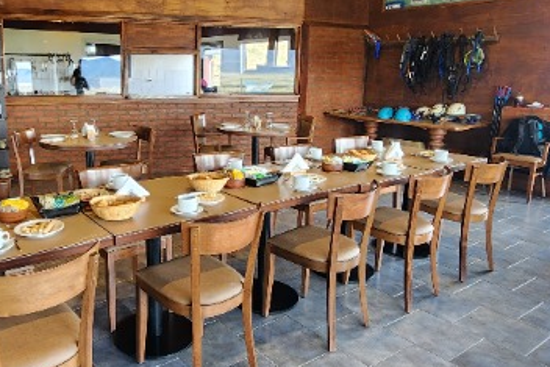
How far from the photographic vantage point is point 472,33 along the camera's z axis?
668 centimetres

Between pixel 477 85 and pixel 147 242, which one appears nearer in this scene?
pixel 147 242

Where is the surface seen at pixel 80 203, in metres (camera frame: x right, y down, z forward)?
(-1.02, 0.10, 2.54)

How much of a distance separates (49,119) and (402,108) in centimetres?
510

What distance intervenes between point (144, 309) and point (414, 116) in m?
5.59

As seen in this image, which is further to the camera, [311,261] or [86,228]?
[311,261]

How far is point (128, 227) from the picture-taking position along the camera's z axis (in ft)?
7.43

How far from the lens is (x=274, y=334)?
2.91 metres

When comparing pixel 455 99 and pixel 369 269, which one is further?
pixel 455 99

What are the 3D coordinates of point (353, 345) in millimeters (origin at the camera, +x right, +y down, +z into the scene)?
(452, 921, 2808)

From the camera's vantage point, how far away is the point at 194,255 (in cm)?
211

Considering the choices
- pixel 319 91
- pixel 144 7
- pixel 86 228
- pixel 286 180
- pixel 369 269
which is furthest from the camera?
pixel 319 91

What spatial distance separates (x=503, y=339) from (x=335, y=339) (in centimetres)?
101

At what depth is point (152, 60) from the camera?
265 inches

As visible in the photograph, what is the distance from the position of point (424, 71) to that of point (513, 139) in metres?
1.83

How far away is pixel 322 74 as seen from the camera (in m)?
7.85

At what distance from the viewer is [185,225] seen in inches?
83.6

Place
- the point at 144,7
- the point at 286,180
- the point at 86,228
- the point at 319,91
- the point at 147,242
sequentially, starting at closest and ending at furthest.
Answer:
the point at 86,228 < the point at 147,242 < the point at 286,180 < the point at 144,7 < the point at 319,91

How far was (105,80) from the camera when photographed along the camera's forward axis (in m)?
6.73

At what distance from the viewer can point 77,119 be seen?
6.44 meters

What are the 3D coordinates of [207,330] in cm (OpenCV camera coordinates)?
(-40, 87, 295)

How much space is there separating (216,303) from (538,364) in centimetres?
179

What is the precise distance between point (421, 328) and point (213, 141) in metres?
5.00
